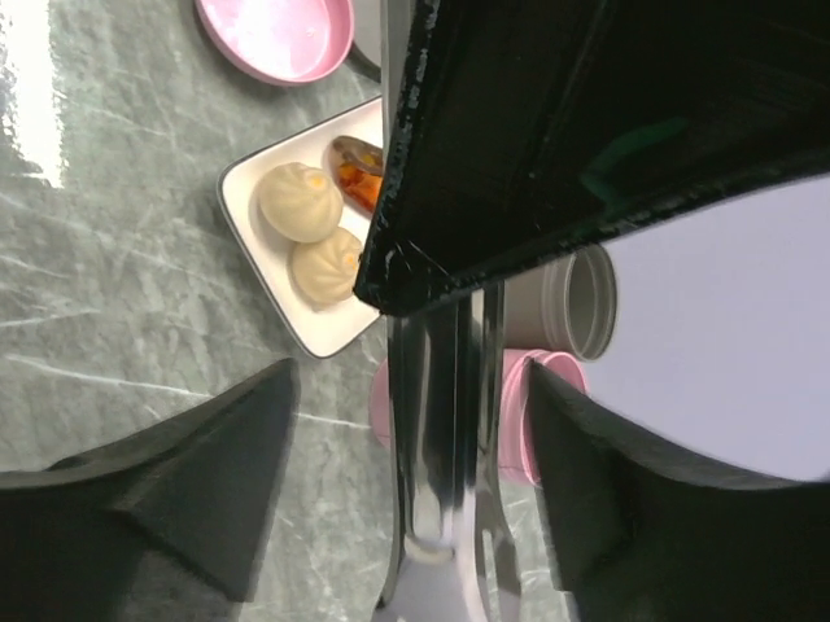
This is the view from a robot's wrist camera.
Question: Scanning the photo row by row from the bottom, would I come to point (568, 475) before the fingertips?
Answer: yes

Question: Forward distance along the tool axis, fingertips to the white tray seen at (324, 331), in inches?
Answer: 6.2 in

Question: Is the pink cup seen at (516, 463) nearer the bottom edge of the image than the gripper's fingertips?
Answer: yes

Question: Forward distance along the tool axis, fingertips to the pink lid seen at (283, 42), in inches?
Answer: 12.2 in

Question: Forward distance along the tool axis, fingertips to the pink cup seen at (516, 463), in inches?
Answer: 2.5 in

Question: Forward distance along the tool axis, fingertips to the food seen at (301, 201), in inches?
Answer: 7.4 in

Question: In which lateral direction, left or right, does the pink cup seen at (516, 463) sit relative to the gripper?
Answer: right

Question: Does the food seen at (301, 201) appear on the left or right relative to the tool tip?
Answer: left

